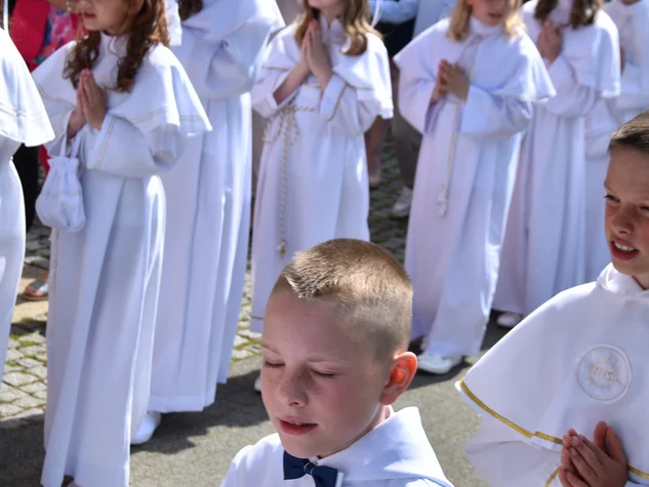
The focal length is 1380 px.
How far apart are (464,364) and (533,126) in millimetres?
1527

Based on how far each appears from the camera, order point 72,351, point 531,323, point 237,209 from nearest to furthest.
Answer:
point 531,323 → point 72,351 → point 237,209

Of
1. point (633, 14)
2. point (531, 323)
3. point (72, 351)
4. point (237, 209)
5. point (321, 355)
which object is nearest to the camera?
point (321, 355)

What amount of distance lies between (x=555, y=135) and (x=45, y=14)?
2.86 meters

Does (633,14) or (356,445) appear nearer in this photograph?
(356,445)

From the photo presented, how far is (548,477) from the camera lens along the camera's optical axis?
10.3ft

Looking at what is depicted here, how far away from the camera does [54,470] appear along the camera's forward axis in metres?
5.01

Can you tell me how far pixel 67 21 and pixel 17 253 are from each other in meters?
2.44

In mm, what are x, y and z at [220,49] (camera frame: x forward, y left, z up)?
(5965, 446, 835)

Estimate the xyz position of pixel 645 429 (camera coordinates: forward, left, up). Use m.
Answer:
(2.95, -0.69, -0.40)

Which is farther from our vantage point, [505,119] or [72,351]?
[505,119]

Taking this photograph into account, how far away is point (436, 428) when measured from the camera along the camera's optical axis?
612 cm

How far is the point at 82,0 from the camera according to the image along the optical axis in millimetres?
5041

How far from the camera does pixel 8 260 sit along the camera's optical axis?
481 centimetres

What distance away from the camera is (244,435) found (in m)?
5.89

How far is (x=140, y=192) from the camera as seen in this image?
5131 mm

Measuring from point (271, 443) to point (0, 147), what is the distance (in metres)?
2.28

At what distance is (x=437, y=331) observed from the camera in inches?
277

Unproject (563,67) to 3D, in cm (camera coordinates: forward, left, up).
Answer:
(757, -131, 97)

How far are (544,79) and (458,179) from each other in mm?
681

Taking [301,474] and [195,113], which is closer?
[301,474]

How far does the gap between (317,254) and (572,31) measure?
17.3 ft

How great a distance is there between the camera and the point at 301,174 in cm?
660
